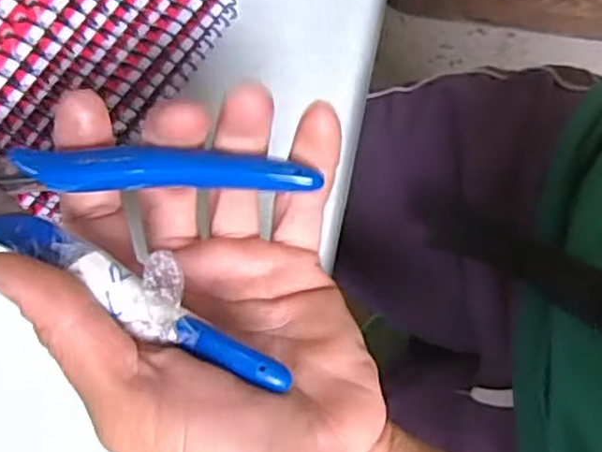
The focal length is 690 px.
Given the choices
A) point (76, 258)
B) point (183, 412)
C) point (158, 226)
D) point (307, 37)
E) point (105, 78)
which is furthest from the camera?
point (307, 37)

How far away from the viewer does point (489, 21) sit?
1202 mm

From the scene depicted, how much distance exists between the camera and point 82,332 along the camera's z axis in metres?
0.17

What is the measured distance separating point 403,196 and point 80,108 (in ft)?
0.90

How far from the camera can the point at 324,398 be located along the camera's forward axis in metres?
0.19

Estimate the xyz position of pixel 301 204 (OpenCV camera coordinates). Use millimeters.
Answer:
(0, -7, 216)

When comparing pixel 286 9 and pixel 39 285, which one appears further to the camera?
pixel 286 9

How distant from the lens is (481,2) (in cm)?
115.0

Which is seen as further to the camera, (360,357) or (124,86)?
(124,86)

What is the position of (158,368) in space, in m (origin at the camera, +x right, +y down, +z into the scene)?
(-0.037, 0.037, 0.173)

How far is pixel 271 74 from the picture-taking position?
312 mm

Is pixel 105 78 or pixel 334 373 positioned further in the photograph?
pixel 105 78

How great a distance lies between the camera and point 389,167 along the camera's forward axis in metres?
0.45

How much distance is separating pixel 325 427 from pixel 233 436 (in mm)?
31

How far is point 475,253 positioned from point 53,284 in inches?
10.50

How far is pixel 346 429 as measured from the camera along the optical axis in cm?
18.9

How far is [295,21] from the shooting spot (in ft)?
1.04

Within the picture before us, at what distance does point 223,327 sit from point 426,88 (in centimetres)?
32.2

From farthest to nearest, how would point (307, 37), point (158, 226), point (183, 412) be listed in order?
point (307, 37) > point (158, 226) > point (183, 412)

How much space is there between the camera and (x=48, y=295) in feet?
0.56

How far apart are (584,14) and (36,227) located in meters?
1.13

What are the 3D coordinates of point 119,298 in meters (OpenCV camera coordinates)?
(-0.049, 0.020, 0.183)

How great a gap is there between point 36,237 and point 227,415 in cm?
7.3
